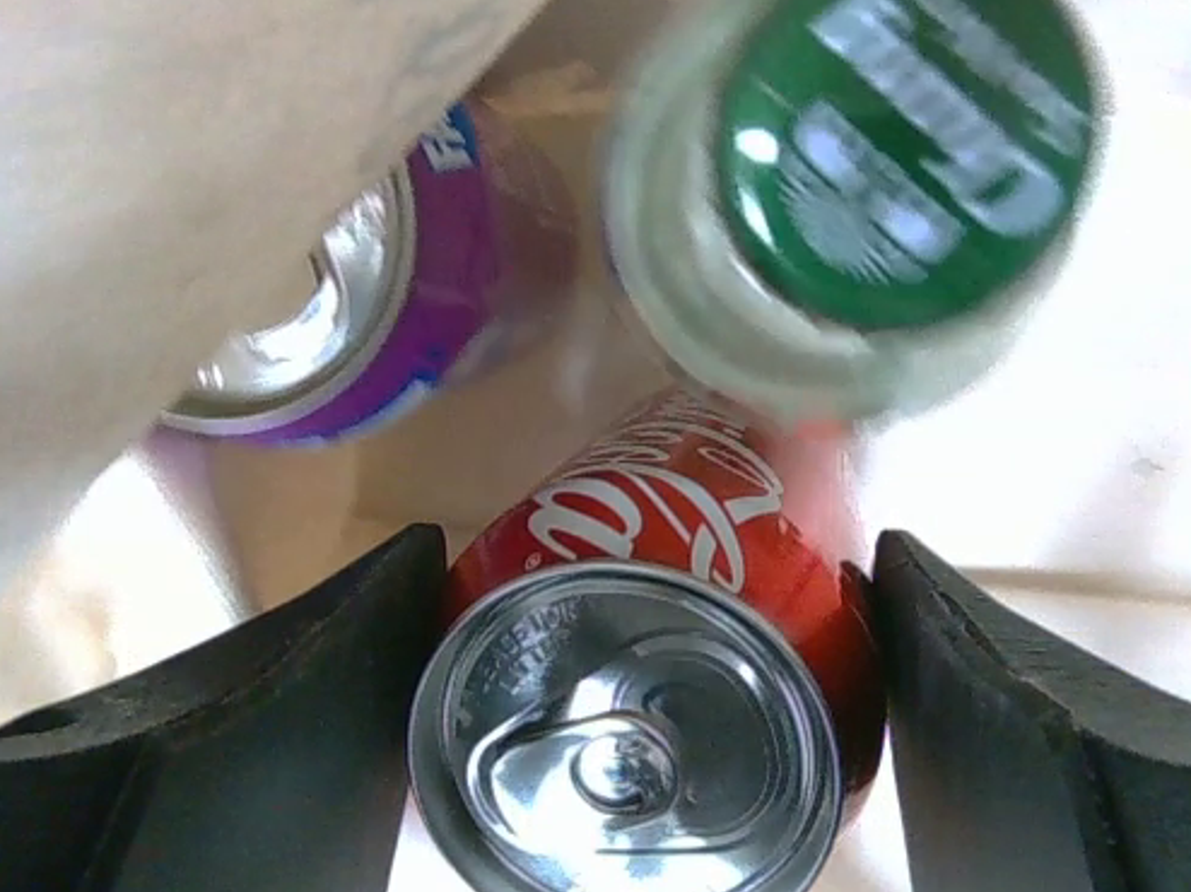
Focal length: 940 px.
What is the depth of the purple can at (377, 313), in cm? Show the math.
True size ≈ 2.6 cm
Edges: (313, 249), (446, 382)
Size in the image = √((446 − 313)² + (382 − 249)²) = 188 px
Distance = focal length × true size / size in the image = 940 × 2.6 / 188 = 13.0 cm
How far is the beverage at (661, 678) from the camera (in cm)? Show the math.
True size ≈ 5.7 cm
Edges: (453, 625), (880, 735)
Size in the image = √((880 − 453)² + (735 − 625)²) = 441 px
Distance = focal length × true size / size in the image = 940 × 5.7 / 441 = 12.1 cm
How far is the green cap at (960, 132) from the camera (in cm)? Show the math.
True size ≈ 2.4 cm
Edges: (714, 132), (1095, 132)
Size in the image = 1095 − 714 = 381 px
Distance = focal length × true size / size in the image = 940 × 2.4 / 381 = 5.9 cm
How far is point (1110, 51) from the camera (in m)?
0.21
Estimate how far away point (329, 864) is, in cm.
10.1
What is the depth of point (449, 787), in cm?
12.0
